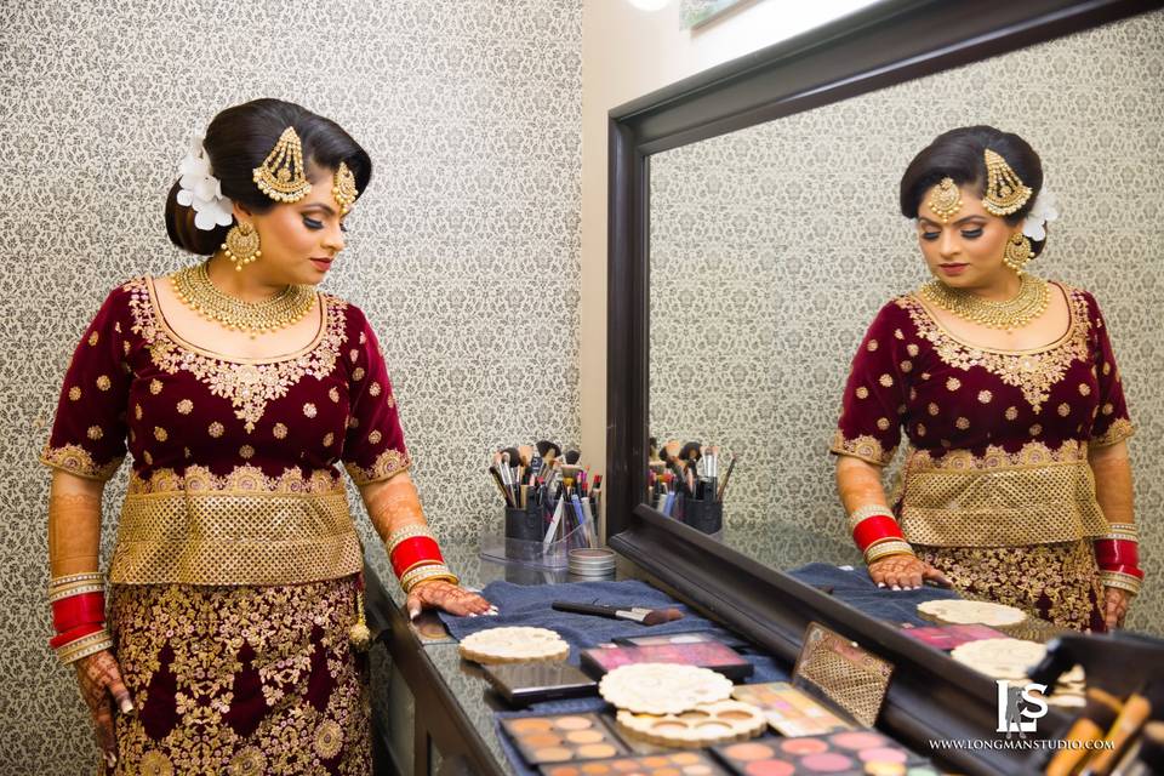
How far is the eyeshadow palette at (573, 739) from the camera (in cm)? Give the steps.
Edges: (501, 721), (629, 752)
True size parallel to the image plane ≈ 12.9 cm
Size in the image = √((629 − 501)² + (752 − 721)²) = 132 px
Focal length ≈ 1030 px
Depth = focal length × true size ÷ size in the image = 1030 × 12.9 ÷ 132 = 100.7 cm
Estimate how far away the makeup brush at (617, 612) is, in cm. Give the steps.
Edges: (551, 607), (683, 616)
True size parallel to the image plane ≈ 18.9 cm
Size in the image = √((683 − 551)² + (616 − 607)²) = 132 px
Depth = focal length × true size ÷ size in the image = 1030 × 18.9 ÷ 132 = 147.5 cm
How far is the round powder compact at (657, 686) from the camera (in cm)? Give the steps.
Edges: (598, 688), (733, 688)
True size parallel to the image plane ≈ 14.5 cm
Size in the image = 733 − 598 = 135 px
Depth = focal length × true size ÷ size in the image = 1030 × 14.5 ÷ 135 = 110.6 cm
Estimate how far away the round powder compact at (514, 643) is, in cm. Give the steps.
Edges: (458, 650), (567, 642)
True size parallel to the image plane ≈ 13.9 cm
Size in the image = √((567 − 458)² + (650 − 642)²) = 109 px
Depth = focal length × true size ÷ size in the image = 1030 × 13.9 ÷ 109 = 131.3 cm
